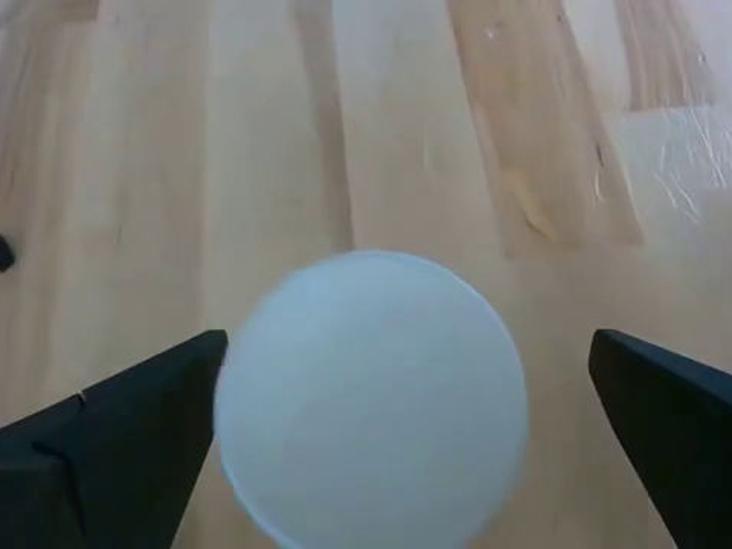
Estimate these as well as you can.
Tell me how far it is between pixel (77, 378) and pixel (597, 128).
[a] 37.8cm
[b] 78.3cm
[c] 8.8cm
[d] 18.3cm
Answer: d
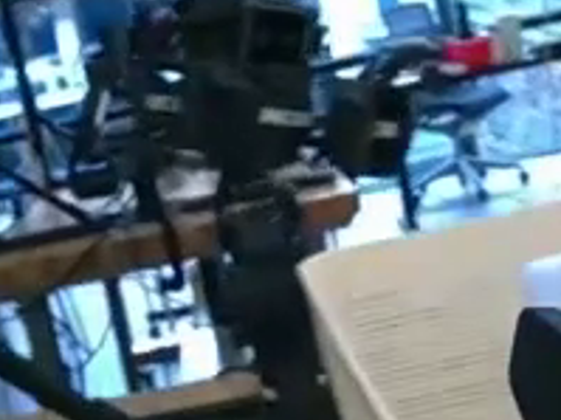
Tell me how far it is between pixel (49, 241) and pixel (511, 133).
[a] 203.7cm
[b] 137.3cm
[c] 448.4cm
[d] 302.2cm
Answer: d
